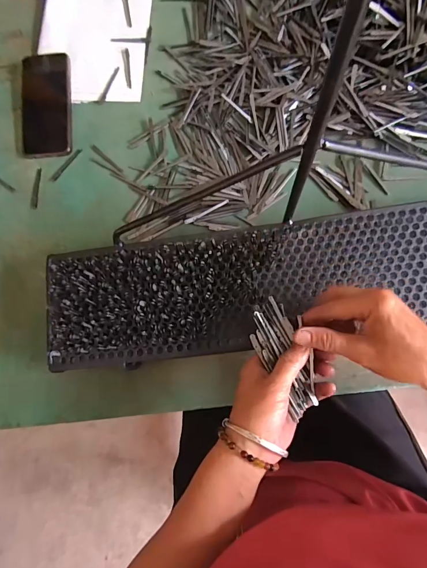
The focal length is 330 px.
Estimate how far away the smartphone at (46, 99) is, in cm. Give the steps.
Edges: (46, 54), (46, 157)
True size across the view ≈ 15.8 cm
Apparent size = 157 − 54 = 103 px
Depth = focal length × true size / apparent size = 330 × 15.8 / 103 = 50.6 cm
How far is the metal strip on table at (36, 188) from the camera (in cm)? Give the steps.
Edges: (38, 168), (33, 209)
True size across the view ≈ 6.3 cm
Apparent size = √((38 − 33)² + (209 − 168)²) = 41 px
Depth = focal length × true size / apparent size = 330 × 6.3 / 41 = 50.7 cm
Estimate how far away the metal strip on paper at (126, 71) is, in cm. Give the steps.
Edges: (124, 48), (130, 89)
True size across the view ≈ 6.4 cm
Apparent size = √((130 − 124)² + (89 − 48)²) = 41 px
Depth = focal length × true size / apparent size = 330 × 6.4 / 41 = 51.5 cm
